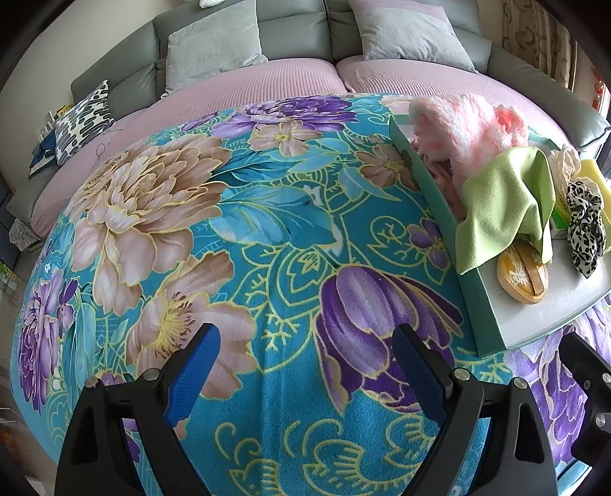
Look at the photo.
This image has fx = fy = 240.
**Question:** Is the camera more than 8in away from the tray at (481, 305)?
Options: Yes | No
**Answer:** No

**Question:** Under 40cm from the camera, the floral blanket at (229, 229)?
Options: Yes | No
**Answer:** Yes

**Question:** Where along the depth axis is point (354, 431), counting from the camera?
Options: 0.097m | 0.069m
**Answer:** 0.097m

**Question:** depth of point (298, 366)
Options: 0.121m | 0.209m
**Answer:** 0.121m

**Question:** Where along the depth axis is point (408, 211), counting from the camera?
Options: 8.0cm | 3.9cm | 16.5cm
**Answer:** 16.5cm

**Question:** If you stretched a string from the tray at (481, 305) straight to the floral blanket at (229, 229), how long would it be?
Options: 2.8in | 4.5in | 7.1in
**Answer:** 7.1in

